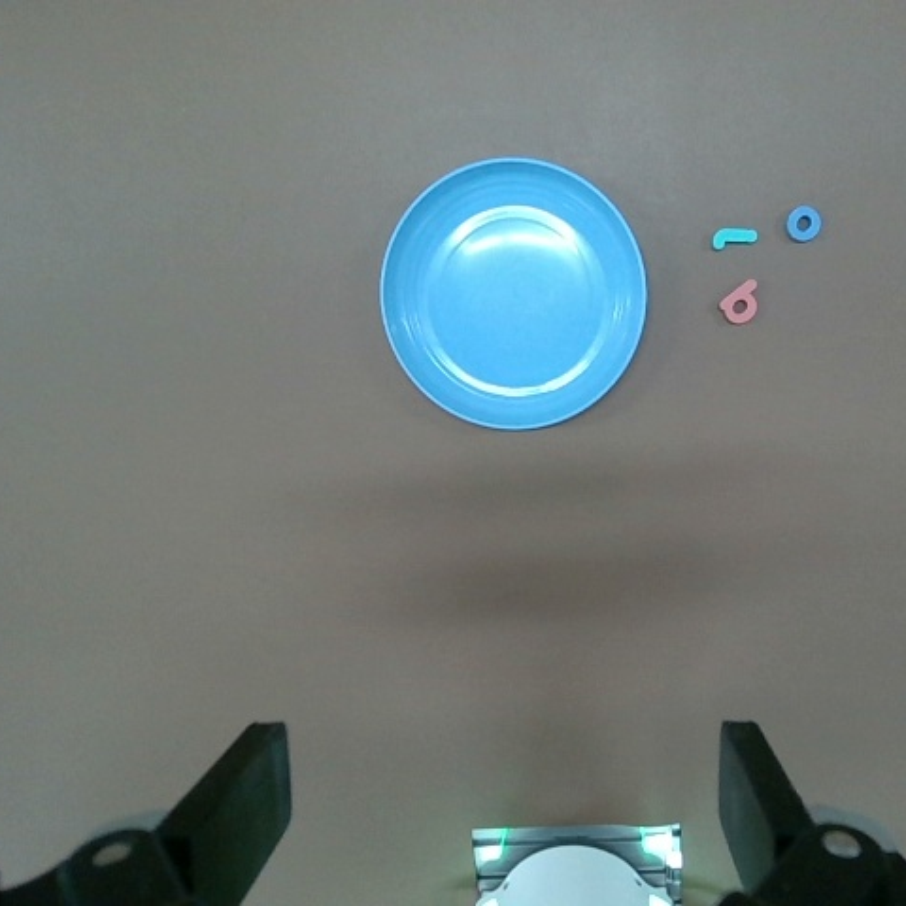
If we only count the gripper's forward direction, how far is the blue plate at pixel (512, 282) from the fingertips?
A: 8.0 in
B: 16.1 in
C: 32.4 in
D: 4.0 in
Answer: B: 16.1 in
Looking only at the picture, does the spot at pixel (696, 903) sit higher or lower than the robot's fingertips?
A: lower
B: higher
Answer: A: lower
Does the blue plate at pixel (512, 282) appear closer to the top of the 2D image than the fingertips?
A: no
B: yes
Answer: B: yes
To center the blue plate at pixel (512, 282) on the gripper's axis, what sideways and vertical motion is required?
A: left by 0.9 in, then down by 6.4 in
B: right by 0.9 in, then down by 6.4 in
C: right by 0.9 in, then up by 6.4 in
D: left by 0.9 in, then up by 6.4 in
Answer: D: left by 0.9 in, then up by 6.4 in
